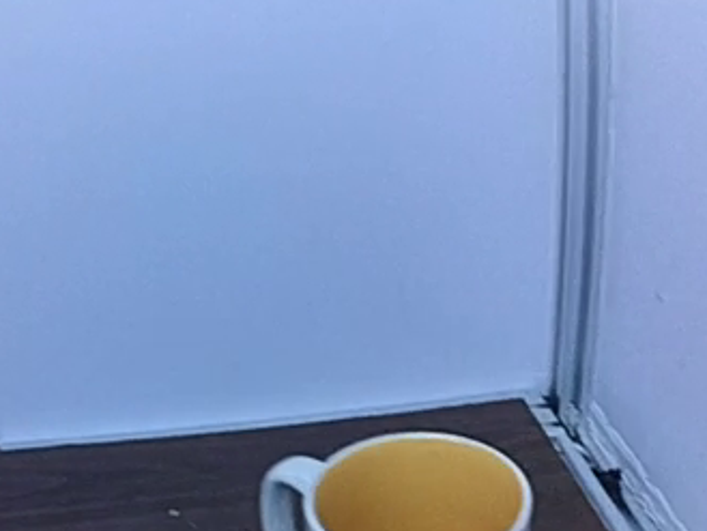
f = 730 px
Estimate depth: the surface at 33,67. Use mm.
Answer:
479 millimetres.
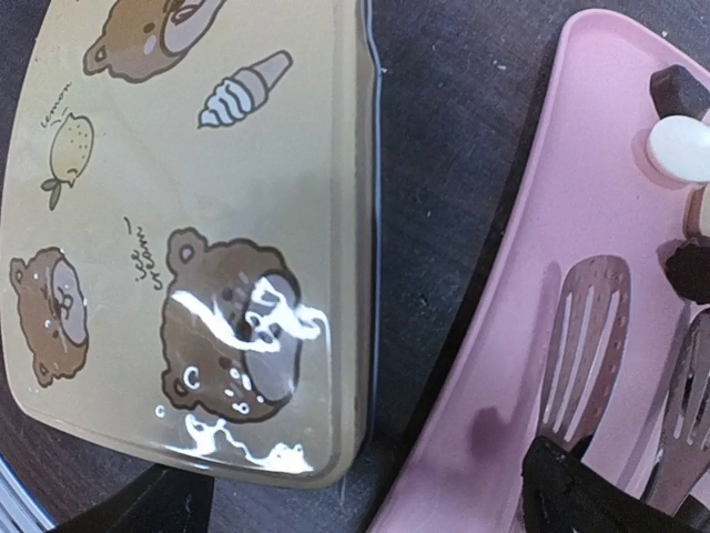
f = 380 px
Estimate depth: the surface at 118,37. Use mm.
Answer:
78 millimetres.
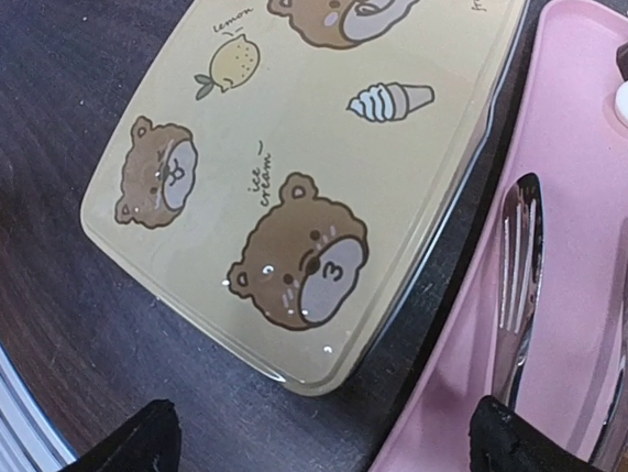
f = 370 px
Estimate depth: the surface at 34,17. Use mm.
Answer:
236 millimetres.
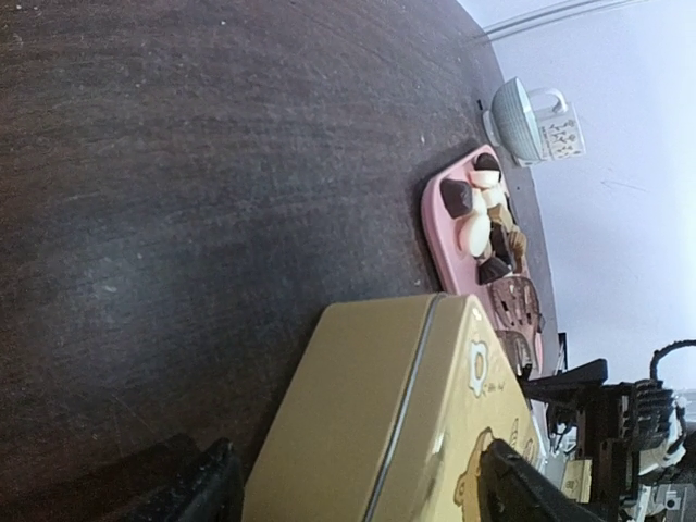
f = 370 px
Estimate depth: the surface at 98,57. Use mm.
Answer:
84 millimetres.
